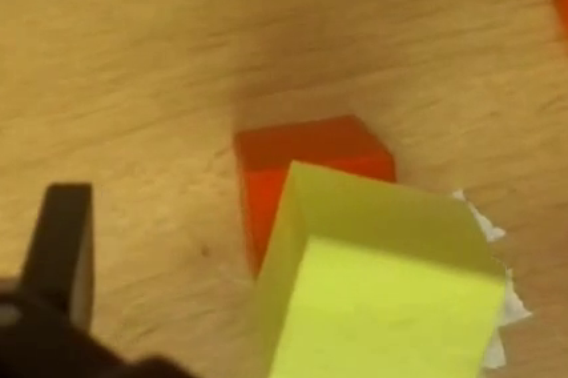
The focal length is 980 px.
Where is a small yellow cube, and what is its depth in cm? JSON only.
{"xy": [386, 300], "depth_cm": 15.3}
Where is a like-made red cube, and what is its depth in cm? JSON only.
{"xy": [273, 176], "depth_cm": 18.3}
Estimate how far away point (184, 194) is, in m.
0.217
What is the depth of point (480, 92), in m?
0.213
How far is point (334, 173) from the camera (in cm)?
17.8
